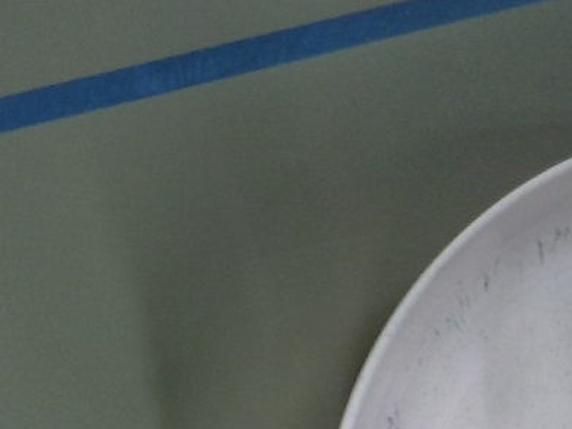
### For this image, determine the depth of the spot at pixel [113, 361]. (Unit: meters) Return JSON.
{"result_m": 0.185}

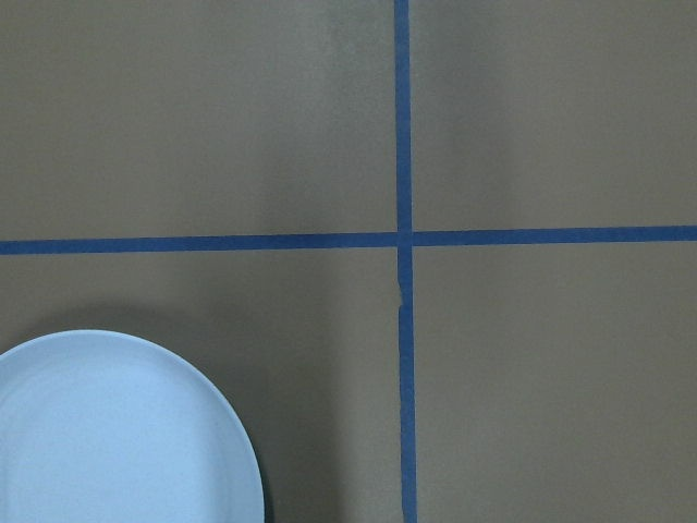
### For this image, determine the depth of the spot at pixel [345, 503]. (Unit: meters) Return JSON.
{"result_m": 0.341}

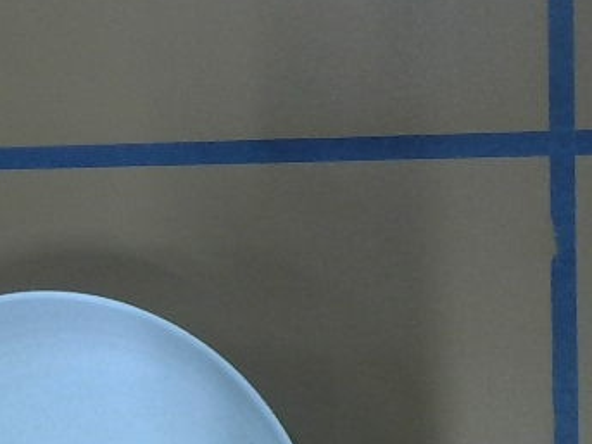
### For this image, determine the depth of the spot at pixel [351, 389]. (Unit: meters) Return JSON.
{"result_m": 0.335}

